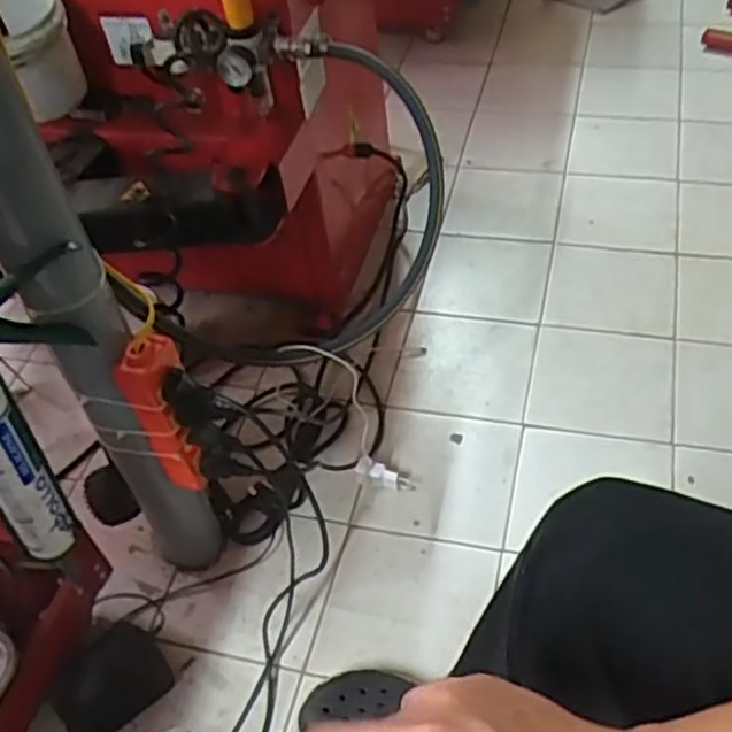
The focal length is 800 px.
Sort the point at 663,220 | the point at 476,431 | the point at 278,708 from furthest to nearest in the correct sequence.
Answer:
1. the point at 663,220
2. the point at 476,431
3. the point at 278,708

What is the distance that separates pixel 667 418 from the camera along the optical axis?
1121 millimetres

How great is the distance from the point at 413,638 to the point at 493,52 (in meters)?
1.495

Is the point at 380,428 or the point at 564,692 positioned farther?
the point at 380,428

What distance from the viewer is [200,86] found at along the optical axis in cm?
103.4

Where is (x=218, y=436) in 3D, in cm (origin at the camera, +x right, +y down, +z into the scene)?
(-15.6, 7.5, 85.1)

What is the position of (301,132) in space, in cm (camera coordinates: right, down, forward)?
(-8.8, -32.1, 111.8)

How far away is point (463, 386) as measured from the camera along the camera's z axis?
119.5cm

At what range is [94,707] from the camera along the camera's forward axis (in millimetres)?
894

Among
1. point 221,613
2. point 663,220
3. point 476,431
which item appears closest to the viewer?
point 221,613

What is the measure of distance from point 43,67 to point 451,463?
0.726 m

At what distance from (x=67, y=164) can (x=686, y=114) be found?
1272 mm

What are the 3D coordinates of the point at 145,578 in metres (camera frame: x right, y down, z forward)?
(-0.289, 0.279, 1.041)

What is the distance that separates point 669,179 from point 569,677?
132.8 cm

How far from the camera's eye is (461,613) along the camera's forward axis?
944 mm

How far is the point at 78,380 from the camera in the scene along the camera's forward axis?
771 millimetres

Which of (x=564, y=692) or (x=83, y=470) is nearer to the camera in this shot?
(x=564, y=692)

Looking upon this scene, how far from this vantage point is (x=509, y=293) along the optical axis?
133.0cm

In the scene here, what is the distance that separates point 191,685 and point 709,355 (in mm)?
864

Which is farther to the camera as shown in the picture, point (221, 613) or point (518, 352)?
point (518, 352)

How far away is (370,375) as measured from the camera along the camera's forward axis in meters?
1.217

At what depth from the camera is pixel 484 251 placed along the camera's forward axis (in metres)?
1.432

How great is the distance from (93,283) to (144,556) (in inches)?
18.57
